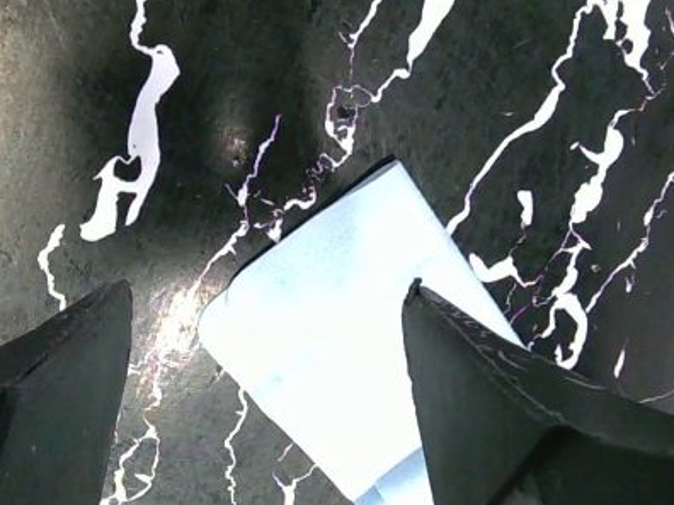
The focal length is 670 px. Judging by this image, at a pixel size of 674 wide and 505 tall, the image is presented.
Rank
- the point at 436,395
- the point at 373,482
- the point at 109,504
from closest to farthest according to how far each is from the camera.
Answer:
the point at 436,395, the point at 109,504, the point at 373,482

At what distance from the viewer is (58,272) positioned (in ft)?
0.543

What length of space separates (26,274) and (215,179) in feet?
0.178

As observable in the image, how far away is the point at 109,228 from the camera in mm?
165

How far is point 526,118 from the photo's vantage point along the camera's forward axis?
0.186m

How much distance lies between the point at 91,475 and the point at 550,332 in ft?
0.484

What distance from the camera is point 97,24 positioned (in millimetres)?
147

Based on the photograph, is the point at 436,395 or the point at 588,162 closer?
the point at 436,395

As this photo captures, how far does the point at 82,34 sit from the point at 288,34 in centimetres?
4.9

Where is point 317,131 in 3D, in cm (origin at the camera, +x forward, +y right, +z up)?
(17.1, -0.5, 3.1)

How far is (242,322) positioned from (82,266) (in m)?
0.046

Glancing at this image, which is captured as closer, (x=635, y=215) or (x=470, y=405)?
(x=470, y=405)

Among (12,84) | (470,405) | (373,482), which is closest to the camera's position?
(470,405)

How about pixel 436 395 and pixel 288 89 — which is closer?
pixel 436 395

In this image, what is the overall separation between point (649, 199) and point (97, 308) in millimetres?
164

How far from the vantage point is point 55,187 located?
158 mm

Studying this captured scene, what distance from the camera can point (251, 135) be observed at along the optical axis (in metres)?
0.166

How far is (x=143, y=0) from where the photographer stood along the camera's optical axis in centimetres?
14.8

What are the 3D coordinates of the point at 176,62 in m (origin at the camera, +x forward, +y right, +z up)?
(0.155, -0.039, 0.046)

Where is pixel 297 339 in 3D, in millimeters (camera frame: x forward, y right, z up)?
(191, -12, -24)

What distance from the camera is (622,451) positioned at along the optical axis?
0.210 ft

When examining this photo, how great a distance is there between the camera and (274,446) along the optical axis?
0.664 ft

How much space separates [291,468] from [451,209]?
0.303 feet
